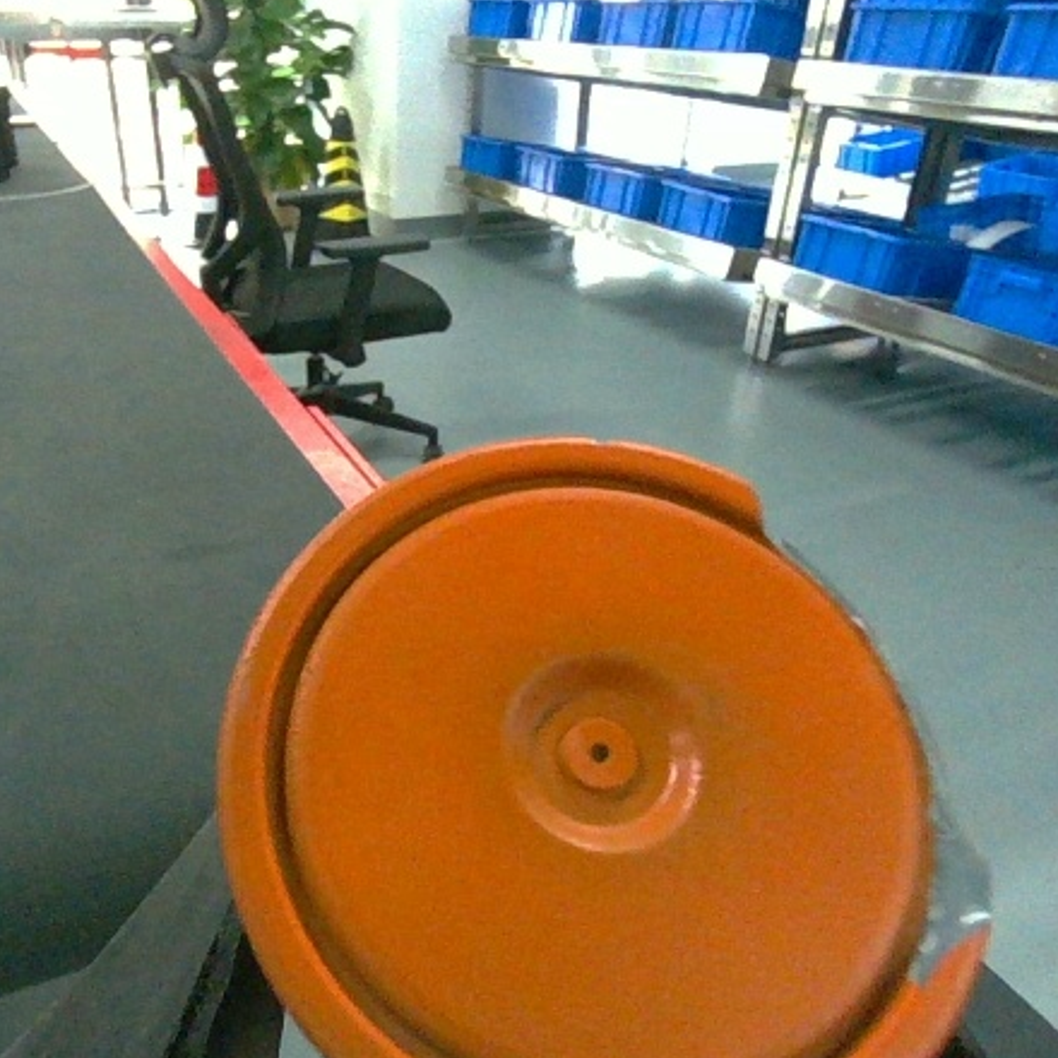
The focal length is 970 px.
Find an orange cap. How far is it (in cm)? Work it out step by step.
Position in the image: (580, 840)
Edges: (222, 779), (926, 779)
Size in pixels = 926 - 222 = 704 px
Actual size ≈ 4.8 cm
Distance = focal length · actual size / size in pixels = 970 · 4.8 / 704 = 6.6 cm
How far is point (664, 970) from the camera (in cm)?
6.3
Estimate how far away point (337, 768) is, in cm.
6.5
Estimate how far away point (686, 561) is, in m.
0.065
